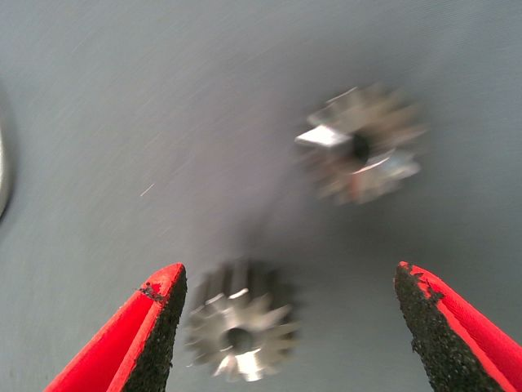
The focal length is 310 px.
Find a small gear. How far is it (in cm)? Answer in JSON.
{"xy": [241, 334], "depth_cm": 14.4}
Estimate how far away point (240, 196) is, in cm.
15.1
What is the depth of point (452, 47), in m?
0.132
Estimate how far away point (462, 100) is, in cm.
13.8
